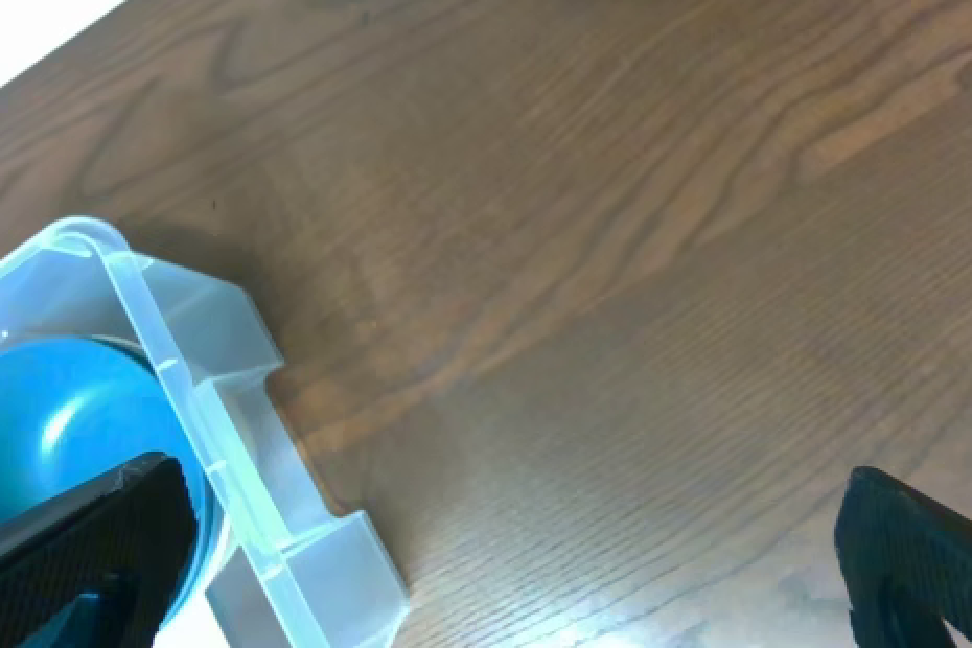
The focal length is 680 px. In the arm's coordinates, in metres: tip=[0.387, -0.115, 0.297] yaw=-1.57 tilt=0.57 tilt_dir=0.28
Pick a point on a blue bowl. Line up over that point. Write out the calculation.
Blue bowl: pixel (57, 410)
Where the gripper would land: (599, 391)
Error right in the image ≈ -0.303 m
Error up in the image ≈ -0.012 m
Image right, in the arm's axes = (cos(yaw), sin(yaw)) = (cos(-1.57), sin(-1.57)) = (0.001, -1.000)
Image up, in the arm's axes = (-sin(yaw), cos(yaw)) = (1.000, 0.001)
Move = error right * image right + error up * image up = -0.303 * (0.001, -1.000) + (-0.012) * (1.000, 0.001) = (-0.012, 0.303) m
Goal = tip + move = (0.387, -0.115) + (-0.012, 0.303) = (0.375, 0.188) m
Length of the move = sqrt((-0.012)^2 + 0.303^2) = 0.303 m
Already lined up (within 0.02 m)? 0.303 >= 0.02, so no
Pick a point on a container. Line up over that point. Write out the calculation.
Container: pixel (308, 592)
Where the gripper would land: (599, 391)
Error right in the image ≈ -0.125 m
Error up in the image ≈ -0.085 m
Image right, in the arm's axes = (cos(yaw), sin(yaw)) = (cos(-1.57), sin(-1.57)) = (0.001, -1.000)
Image up, in the arm's axes = (-sin(yaw), cos(yaw)) = (1.000, 0.001)
Move = error right * image right + error up * image up = -0.125 * (0.001, -1.000) + (-0.085) * (1.000, 0.001) = (-0.085, 0.125) m
Goal = tip + move = (0.387, -0.115) + (-0.085, 0.125) = (0.302, 0.010) m
Length of the move = sqrt((-0.085)^2 + 0.125^2) = 0.151 m
Already lined up (within 0.02 m)? 0.151 >= 0.02, so no
